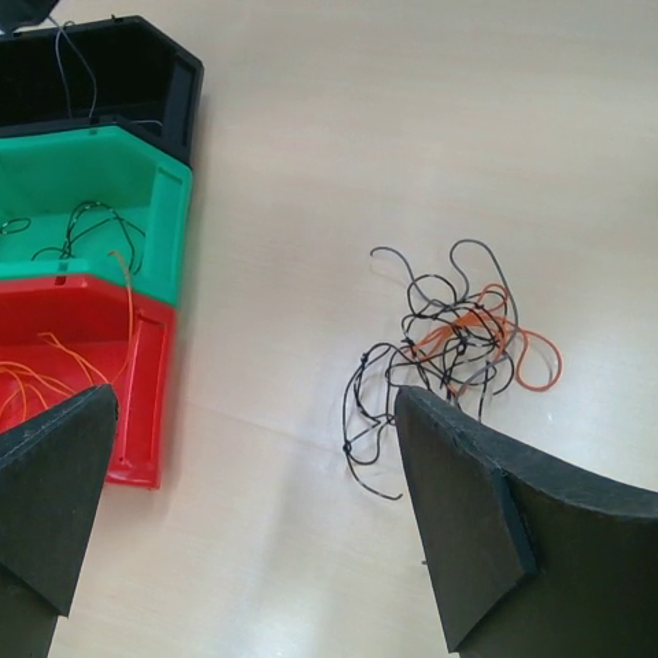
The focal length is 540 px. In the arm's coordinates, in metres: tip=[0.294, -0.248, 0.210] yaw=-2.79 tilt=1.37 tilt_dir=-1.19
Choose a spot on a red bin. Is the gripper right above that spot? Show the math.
Red bin: pixel (147, 391)
Going straight down, the gripper lands at: (323, 513)
Gap right in the image: about -0.103 m
Gap up in the image: about 0.071 m
Image right, in the arm's axes = (cos(yaw), sin(yaw)) = (cos(-2.79), sin(-2.79)) = (-0.939, -0.344)
Image up, in the arm's axes = (-sin(yaw), cos(yaw)) = (0.344, -0.939)
Move = gap right * image right + gap up * image up = -0.103 * (-0.939, -0.344) + 0.071 * (0.344, -0.939) = (0.121, -0.031) m
Goal = tip + move = (0.294, -0.248) + (0.121, -0.031) = (0.415, -0.279) m
Length of the move = sqrt(0.121^2 + (-0.031)^2) = 0.125 m
Lined up (within 0.02 m)? 0.125 >= 0.02, so no
